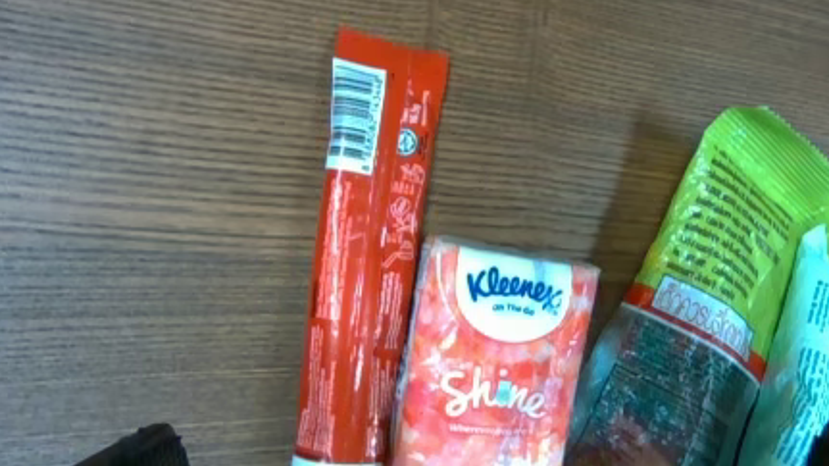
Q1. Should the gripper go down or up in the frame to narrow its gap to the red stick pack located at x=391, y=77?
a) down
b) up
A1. b

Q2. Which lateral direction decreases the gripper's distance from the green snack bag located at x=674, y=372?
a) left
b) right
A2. b

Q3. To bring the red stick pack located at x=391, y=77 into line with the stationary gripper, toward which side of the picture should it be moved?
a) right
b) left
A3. a

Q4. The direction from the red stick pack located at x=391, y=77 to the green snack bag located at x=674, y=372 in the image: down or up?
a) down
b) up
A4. a

